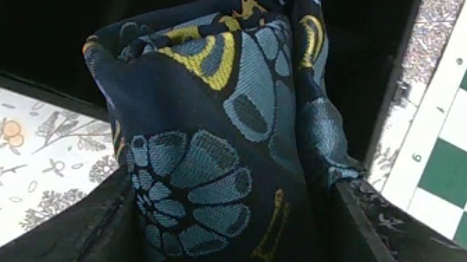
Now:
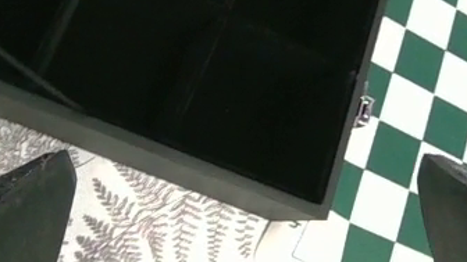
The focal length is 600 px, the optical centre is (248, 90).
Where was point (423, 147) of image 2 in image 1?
out of view
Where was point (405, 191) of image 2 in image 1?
out of view
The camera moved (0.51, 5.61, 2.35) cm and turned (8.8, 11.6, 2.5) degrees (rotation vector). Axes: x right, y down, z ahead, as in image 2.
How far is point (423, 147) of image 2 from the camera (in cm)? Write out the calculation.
Match in image 1: out of view, so can't triangulate
Estimated depth ≈ 42.2 cm
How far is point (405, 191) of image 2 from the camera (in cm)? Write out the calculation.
Match in image 1: out of view, so can't triangulate
Estimated depth ≈ 41.0 cm
